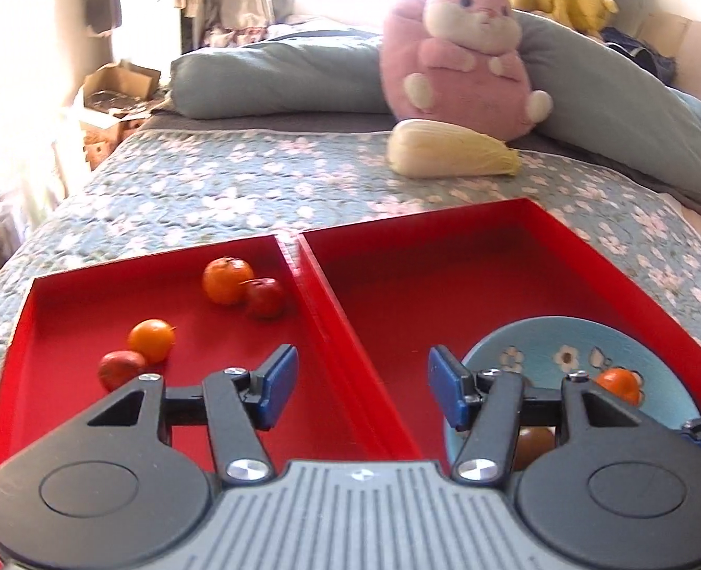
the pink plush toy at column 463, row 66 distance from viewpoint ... 58 centimetres.
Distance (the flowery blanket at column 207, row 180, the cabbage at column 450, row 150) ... 33 centimetres.
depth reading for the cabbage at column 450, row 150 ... 50 centimetres.
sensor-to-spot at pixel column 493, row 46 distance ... 57 centimetres.
